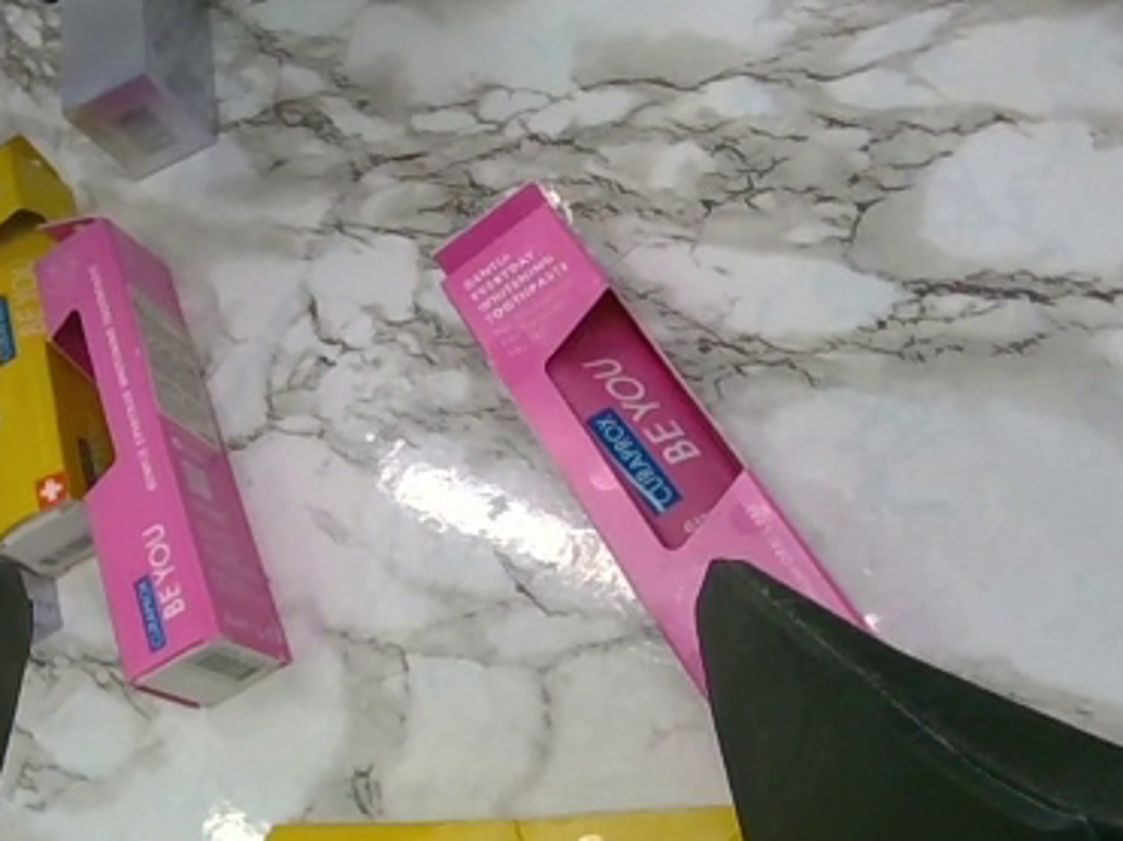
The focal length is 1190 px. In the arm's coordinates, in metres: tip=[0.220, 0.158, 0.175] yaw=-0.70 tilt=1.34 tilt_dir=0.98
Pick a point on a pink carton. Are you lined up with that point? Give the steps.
Pink carton: pixel (649, 464)
Going straight down, the gripper lands at: (687, 777)
Gap right in the picture ≈ 0.006 m, after correcting for the viewing angle (in raw pixels, the point is left of the landing spot)
Gap up in the picture ≈ 0.068 m
Picture right, in the arm's axes = (cos(yaw), sin(yaw)) = (cos(-0.70), sin(-0.70)) = (0.765, -0.644)
Picture up, in the arm's axes = (-sin(yaw), cos(yaw)) = (0.644, 0.765)
Move = gap right × picture right + gap up × picture up = 0.006 × (0.765, -0.644) + 0.068 × (0.644, 0.765) = (0.048, 0.048) m
Target = tip + move = (0.220, 0.158) + (0.048, 0.048) = (0.268, 0.206) m
Length of the move = √(0.048² + 0.048²) = 0.068 m
Lined up (within 0.02 m)? 0.068 ≥ 0.02, so no
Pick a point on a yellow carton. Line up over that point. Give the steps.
Yellow carton: pixel (28, 403)
Going straight down, the gripper lands at: (687, 777)
Gap right in the picture ≈ -0.188 m
Gap up in the picture ≈ 0.125 m
Picture right, in the arm's axes = (cos(yaw), sin(yaw)) = (cos(-0.70), sin(-0.70)) = (0.765, -0.644)
Picture up, in the arm's axes = (-sin(yaw), cos(yaw)) = (0.644, 0.765)
Move = gap right × picture right + gap up × picture up = -0.188 × (0.765, -0.644) + 0.125 × (0.644, 0.765) = (-0.063, 0.217) m
Target = tip + move = (0.220, 0.158) + (-0.063, 0.217) = (0.157, 0.375) m
Length of the move = √((-0.063)² + 0.217²) = 0.226 m
Already lined up (within 0.02 m)? 0.226 ≥ 0.02, so no
